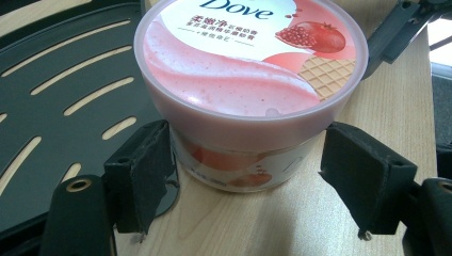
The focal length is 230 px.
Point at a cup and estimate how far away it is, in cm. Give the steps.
Position in the image: (252, 65)
Edge pixels: (151, 96), (349, 96)
Span in the image = 349 - 151 = 198 px
Actual span: about 6.4 cm
Depth = focal length * actual span / span in the image = 230 * 6.4 / 198 = 7.4 cm
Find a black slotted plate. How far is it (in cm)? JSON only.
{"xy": [73, 144], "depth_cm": 15.4}
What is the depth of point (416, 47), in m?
0.196
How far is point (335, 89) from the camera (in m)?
0.072
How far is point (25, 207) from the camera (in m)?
0.133
